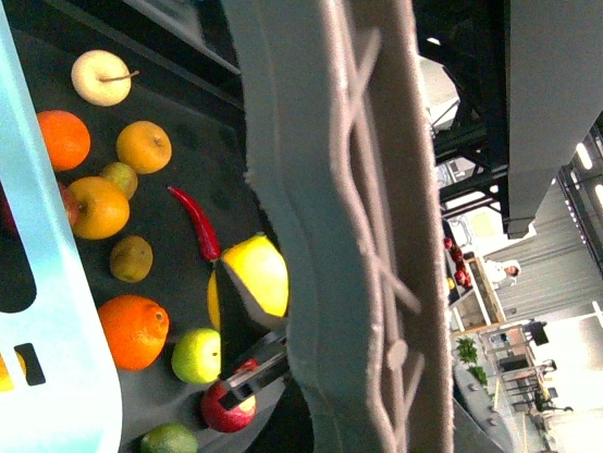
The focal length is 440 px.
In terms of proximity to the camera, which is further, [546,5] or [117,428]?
[546,5]

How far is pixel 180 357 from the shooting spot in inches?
23.77

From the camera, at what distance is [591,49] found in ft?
1.151

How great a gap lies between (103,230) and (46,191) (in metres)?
0.367

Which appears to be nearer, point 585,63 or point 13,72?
point 13,72

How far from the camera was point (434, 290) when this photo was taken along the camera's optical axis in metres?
0.062

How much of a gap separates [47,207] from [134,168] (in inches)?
19.26

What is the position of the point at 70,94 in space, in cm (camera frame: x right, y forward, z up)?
(-34.0, 64.8, 19.4)

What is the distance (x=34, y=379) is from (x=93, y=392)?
35 millimetres

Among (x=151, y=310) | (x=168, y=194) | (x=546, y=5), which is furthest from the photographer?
(x=168, y=194)

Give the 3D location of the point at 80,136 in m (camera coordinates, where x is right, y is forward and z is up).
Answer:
(-0.279, 0.554, 0.113)

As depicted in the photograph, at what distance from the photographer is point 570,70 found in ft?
1.262

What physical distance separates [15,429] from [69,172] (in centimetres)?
45.3

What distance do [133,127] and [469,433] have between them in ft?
2.272

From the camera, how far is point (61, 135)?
0.535 meters

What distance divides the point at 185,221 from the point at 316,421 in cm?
74.4

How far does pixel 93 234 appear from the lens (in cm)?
54.6

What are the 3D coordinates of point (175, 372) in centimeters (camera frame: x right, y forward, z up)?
(-17.8, 61.1, -20.8)

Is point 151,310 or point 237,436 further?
point 151,310

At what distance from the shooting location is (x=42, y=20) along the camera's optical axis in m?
0.605

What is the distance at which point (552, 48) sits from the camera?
344 millimetres

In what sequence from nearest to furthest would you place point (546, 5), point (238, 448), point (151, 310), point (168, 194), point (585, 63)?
point (238, 448) < point (546, 5) < point (585, 63) < point (151, 310) < point (168, 194)

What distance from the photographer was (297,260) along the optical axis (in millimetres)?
62
